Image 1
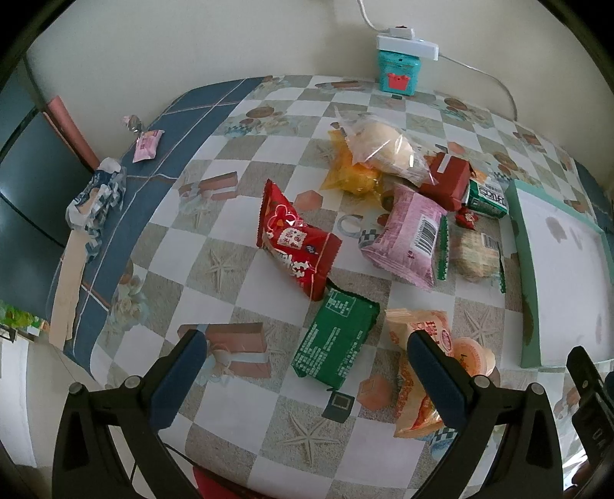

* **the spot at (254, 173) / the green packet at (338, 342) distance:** 0.22 meters
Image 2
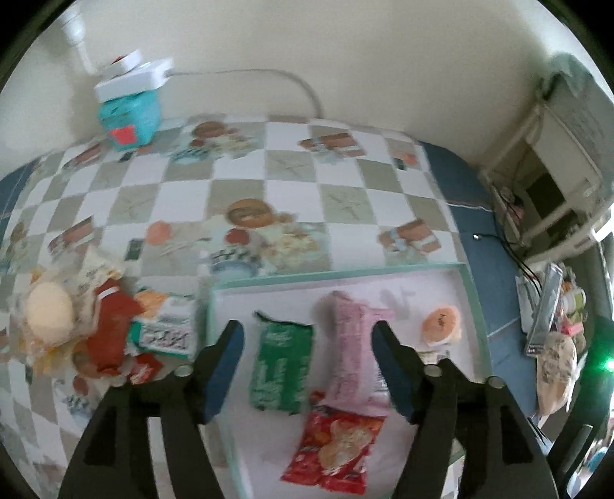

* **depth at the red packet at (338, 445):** 0.13 meters
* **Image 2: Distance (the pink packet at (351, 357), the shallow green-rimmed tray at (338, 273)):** 0.07 meters
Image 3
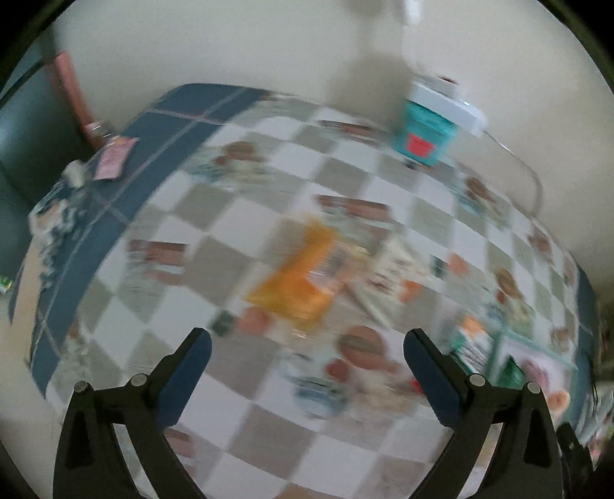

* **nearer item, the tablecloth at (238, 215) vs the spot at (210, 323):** The spot at (210, 323)
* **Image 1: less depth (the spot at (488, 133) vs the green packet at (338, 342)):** The green packet at (338, 342)
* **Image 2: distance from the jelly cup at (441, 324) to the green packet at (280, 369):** 0.17 meters
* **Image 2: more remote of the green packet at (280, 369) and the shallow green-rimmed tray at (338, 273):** The shallow green-rimmed tray
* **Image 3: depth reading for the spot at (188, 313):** 0.21 meters
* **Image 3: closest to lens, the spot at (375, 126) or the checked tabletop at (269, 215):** The checked tabletop at (269, 215)
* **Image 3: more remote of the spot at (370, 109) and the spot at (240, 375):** The spot at (370, 109)
